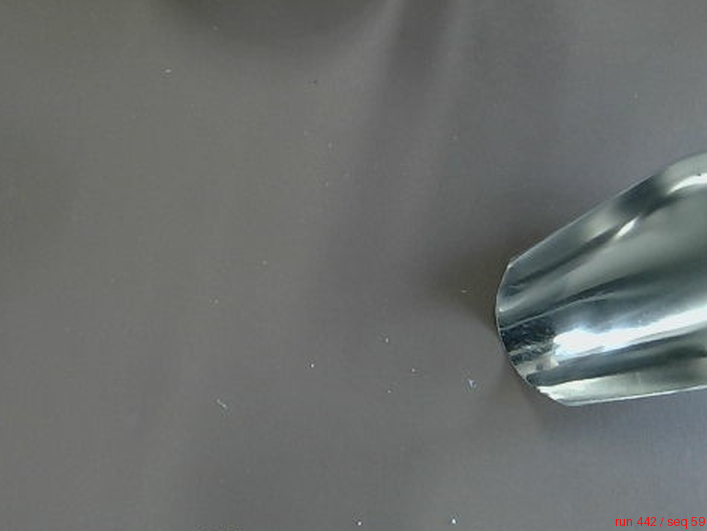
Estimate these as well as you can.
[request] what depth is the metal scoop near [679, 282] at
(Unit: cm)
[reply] 30.5
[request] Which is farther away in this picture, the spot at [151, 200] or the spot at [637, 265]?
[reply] spot at [151, 200]
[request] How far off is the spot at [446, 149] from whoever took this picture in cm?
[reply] 34.7
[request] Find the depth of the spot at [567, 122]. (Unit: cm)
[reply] 34.4
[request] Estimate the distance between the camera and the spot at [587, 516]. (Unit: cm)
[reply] 31.1
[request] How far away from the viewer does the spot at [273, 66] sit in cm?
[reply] 36.3
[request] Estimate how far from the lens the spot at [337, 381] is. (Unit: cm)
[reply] 33.1
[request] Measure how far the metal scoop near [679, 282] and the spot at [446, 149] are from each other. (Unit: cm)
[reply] 12.5
